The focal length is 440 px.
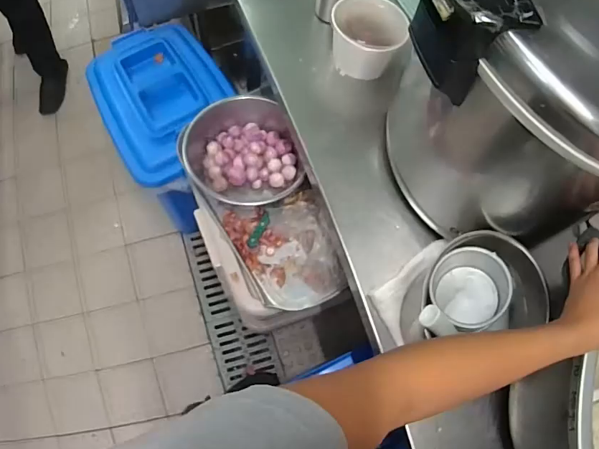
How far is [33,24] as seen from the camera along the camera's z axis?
1.420 metres

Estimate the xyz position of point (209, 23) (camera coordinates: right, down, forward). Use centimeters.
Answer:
(-29.4, -68.9, 138.5)

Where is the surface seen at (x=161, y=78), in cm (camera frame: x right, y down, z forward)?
(-34.4, -37.1, 104.1)

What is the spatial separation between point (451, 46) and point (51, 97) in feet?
5.763

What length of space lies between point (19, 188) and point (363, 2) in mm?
1522

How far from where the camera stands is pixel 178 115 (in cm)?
97.9

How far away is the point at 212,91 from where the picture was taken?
106.6cm

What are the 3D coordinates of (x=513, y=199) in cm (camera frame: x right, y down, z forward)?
(28.9, -2.9, 54.4)

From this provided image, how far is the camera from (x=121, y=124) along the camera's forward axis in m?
0.986

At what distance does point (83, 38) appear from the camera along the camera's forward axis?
5.958 feet

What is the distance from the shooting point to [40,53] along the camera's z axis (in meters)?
1.550

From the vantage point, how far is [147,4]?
3.603 ft

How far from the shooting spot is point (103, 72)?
3.491 ft

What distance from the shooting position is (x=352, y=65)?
0.749 metres

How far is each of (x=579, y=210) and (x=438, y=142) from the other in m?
0.230
